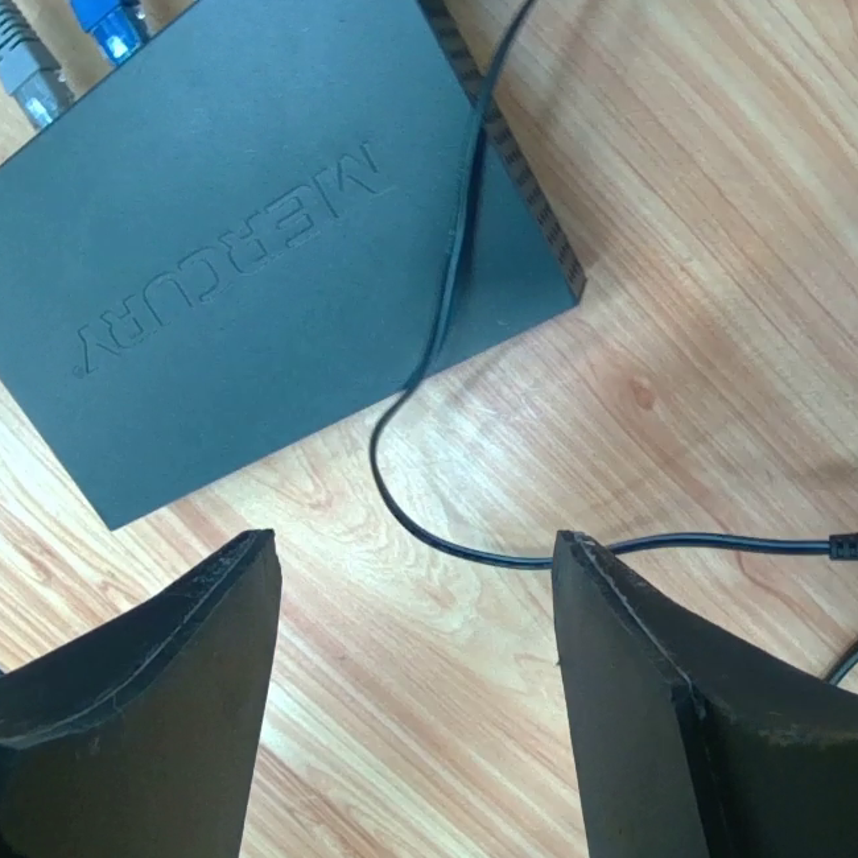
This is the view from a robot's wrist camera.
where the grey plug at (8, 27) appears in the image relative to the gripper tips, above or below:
Above
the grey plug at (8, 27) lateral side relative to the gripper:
Left
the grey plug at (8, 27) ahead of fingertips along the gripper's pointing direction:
0.129 meters
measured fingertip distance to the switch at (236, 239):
0.102 meters
